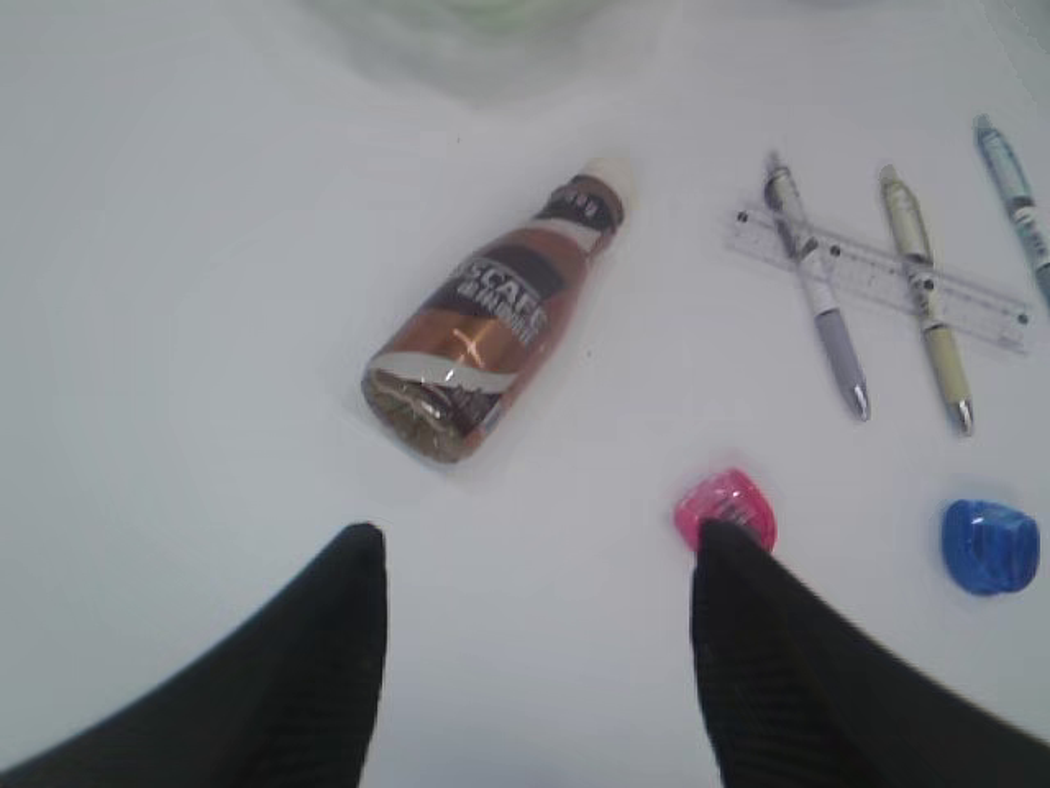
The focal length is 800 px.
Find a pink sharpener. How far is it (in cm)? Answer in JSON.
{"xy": [727, 496], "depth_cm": 35.8}
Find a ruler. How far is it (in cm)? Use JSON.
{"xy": [862, 270], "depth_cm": 41.2}
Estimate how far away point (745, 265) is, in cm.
41.5
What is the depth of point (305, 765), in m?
0.08
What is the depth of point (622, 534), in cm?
36.2
